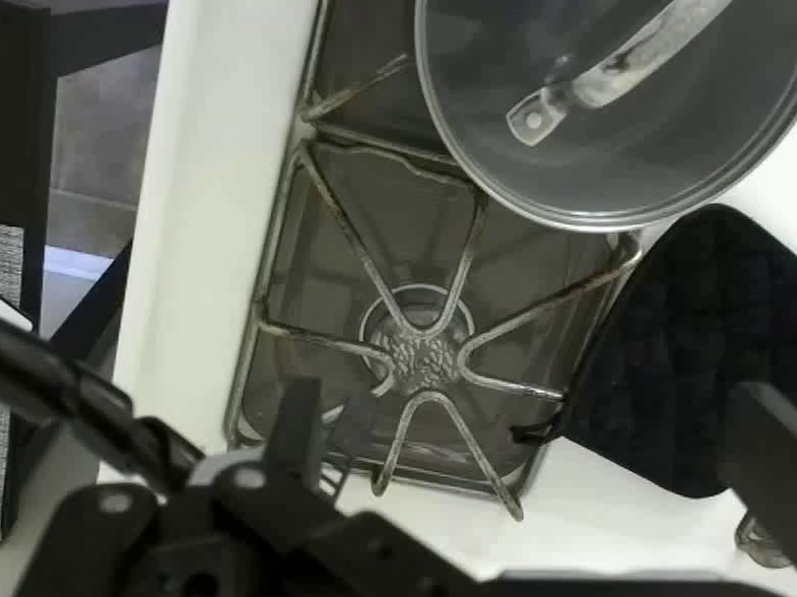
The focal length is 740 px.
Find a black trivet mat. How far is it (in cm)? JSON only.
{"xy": [701, 345], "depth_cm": 47.6}
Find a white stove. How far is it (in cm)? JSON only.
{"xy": [213, 214], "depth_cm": 43.3}
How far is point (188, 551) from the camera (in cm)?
11.1
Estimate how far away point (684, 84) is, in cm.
36.2
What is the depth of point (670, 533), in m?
0.561
